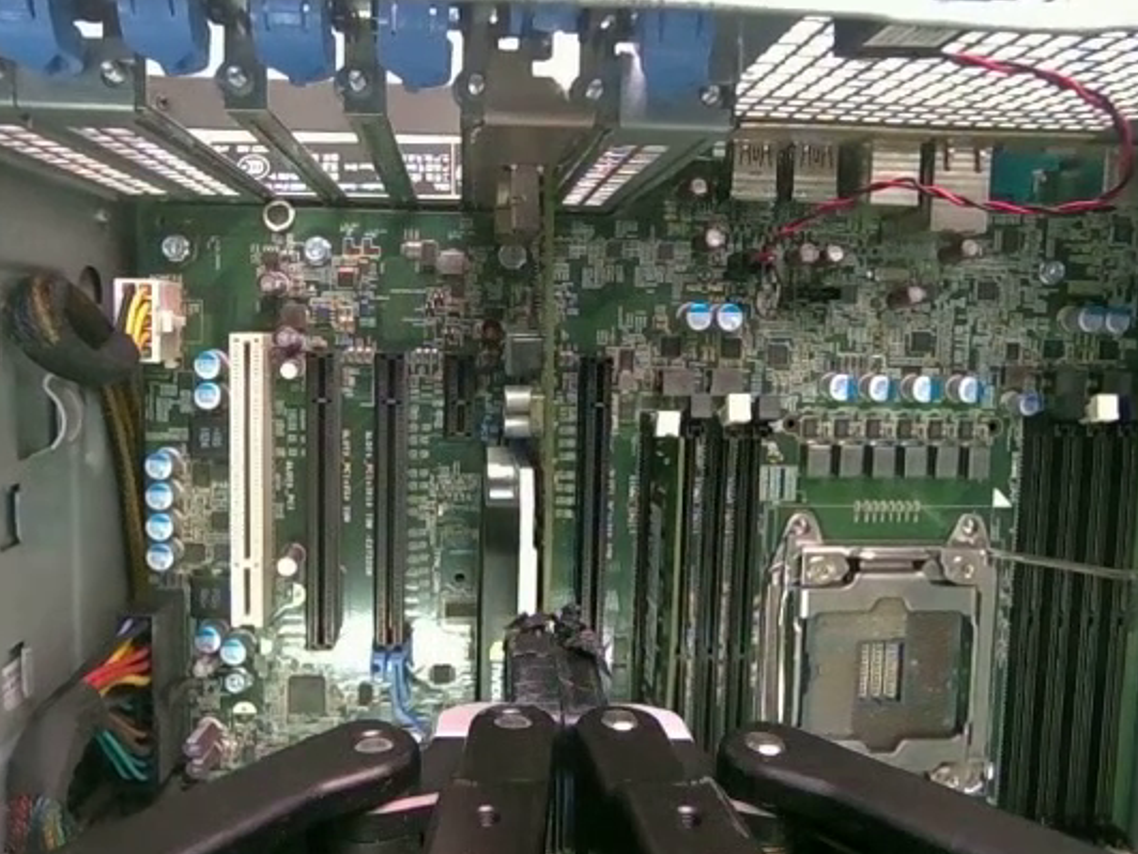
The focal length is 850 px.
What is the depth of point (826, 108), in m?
0.206
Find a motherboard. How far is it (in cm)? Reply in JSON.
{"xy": [764, 454], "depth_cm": 26.3}
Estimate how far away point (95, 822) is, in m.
0.217
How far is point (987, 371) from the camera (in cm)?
26.5
